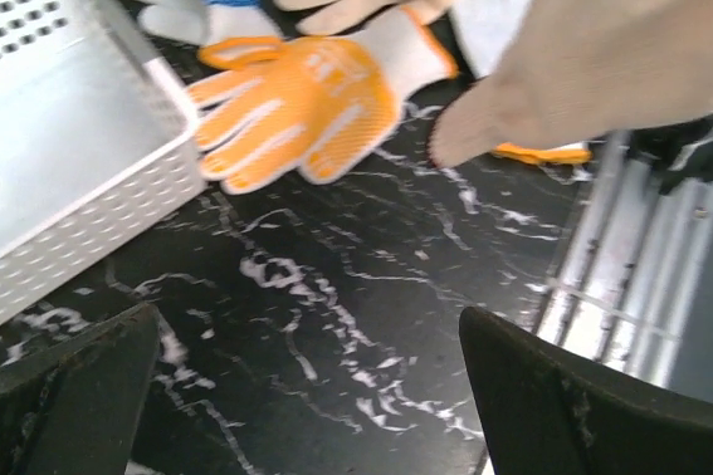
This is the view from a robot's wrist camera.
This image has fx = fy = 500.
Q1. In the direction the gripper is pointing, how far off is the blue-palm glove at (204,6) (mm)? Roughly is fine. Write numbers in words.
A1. three hundred thirty-four millimetres

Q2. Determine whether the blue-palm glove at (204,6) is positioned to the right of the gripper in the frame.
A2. no

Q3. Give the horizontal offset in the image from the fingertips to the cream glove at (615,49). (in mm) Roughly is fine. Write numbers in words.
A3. right eighty-nine millimetres

